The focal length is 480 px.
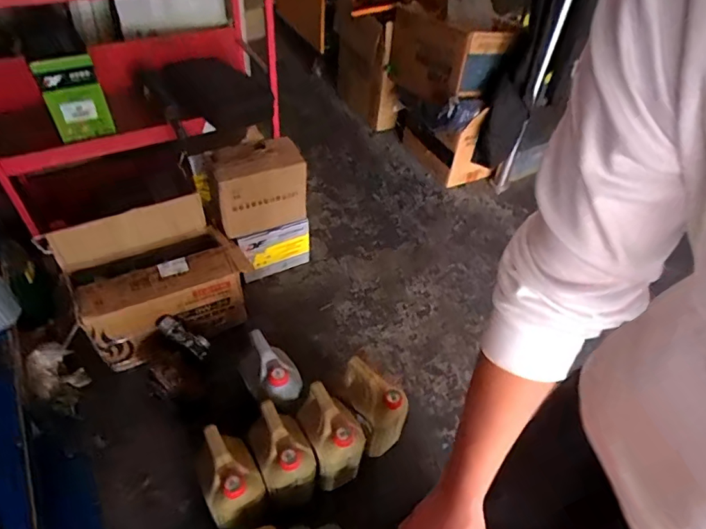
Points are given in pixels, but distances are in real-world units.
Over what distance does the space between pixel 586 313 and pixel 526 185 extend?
1.996 meters

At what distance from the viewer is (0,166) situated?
4.379 feet

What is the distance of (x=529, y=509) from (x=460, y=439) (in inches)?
9.29

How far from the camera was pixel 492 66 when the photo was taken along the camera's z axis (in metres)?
1.840

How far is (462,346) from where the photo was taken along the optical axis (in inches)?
62.61

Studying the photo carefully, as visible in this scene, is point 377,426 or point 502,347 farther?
point 377,426

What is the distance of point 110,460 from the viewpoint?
1.195 meters

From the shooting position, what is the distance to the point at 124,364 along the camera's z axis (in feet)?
4.655

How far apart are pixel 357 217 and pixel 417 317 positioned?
0.548m

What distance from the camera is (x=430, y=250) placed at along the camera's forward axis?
1.905 meters

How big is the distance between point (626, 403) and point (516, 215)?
1.695 m

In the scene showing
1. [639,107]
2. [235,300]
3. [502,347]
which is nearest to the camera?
[639,107]

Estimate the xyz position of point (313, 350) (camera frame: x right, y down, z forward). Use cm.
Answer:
(-13.1, 29.2, 159.8)

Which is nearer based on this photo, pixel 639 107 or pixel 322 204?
pixel 639 107

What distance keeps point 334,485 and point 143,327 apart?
0.694 metres

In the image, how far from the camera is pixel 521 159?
213.7cm

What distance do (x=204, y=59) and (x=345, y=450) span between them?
137.5 cm

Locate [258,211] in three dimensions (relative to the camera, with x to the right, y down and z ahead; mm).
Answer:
(-300, -168, 1532)

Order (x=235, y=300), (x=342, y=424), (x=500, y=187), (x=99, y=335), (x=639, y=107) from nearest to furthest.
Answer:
(x=639, y=107) → (x=342, y=424) → (x=99, y=335) → (x=235, y=300) → (x=500, y=187)

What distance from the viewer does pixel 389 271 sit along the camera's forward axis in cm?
181.0

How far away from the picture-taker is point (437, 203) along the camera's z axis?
2097 millimetres

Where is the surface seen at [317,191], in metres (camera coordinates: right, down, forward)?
(-0.150, -0.310, 2.068)

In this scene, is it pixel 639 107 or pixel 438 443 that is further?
pixel 438 443
